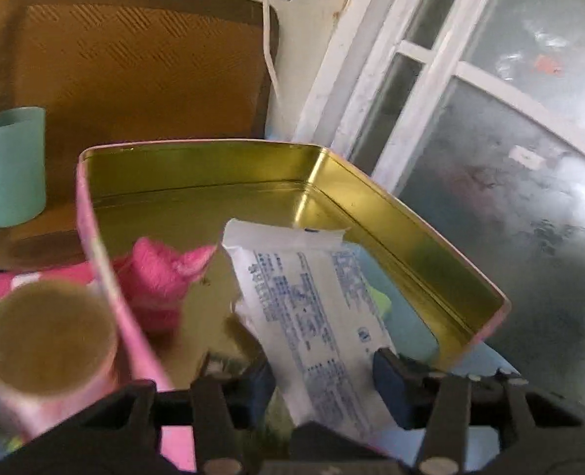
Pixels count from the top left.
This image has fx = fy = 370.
**Question:** How far does the round pink tin at pixel column 48, row 334 lie from the point of view of this shot?
**Answer:** ~14.9 cm

**Question:** Guess how far the brown mat at pixel column 139, row 64 is from the lens.
**Answer:** ~33.3 cm

**Question:** Find the distance between the pink fuzzy cloth at pixel column 158, row 279 and the camera.
**Answer:** ~20.6 cm

**Question:** how much farther is the spot at column 34, row 123 compared to the spot at column 529, row 426
**Answer:** ~19.2 cm

**Question:** From the camera, how far is the open pink tin at pixel column 370, row 191?
**Answer:** ~39.6 cm

**Question:** Depth to the spot at column 503, row 113, please.
**Answer:** ~34.9 cm

**Question:** distance camera the spot at column 463, row 424
**Answer:** ~6.4 cm

**Question:** At what distance from the camera does the spot at column 371, row 153 appear?
**Answer:** ~53.2 cm

